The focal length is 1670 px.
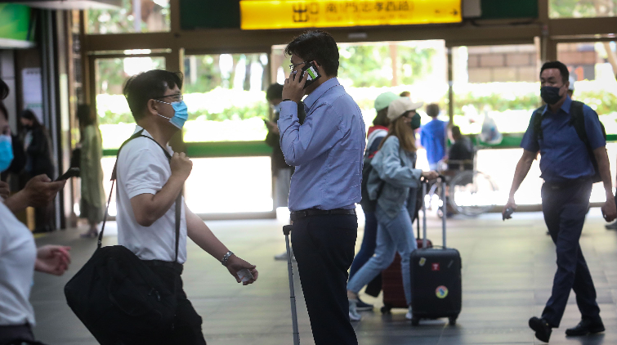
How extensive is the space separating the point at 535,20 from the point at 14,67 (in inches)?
320

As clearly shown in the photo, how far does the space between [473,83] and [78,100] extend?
21.1 feet

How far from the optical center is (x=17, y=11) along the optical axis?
79.8ft

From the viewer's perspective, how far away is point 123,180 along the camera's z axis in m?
6.36

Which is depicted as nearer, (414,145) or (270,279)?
(414,145)

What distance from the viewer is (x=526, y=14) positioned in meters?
26.3

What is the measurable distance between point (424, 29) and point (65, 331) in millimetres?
14897

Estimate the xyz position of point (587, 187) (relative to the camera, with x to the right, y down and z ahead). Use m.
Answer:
(1.83, 0.10, 10.93)

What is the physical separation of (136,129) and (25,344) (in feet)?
7.75

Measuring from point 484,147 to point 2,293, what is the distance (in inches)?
899

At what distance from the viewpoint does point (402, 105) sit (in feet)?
40.4

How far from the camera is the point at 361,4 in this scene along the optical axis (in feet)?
85.6

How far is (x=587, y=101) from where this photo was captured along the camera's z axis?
2662cm

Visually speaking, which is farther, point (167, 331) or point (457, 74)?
point (457, 74)

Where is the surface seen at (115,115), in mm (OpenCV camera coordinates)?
(-3237, -953, 28078)

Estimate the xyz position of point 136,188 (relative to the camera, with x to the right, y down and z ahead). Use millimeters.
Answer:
(-634, 59, 6180)

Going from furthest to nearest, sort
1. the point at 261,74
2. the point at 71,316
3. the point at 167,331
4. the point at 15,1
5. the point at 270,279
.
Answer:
the point at 261,74
the point at 15,1
the point at 270,279
the point at 71,316
the point at 167,331

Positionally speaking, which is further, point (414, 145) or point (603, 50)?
point (603, 50)

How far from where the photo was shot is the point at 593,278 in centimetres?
1532

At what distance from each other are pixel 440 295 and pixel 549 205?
1.38 meters

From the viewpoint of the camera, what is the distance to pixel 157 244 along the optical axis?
629 cm

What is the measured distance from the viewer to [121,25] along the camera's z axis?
27828 mm

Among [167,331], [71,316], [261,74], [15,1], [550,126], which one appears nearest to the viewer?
[167,331]
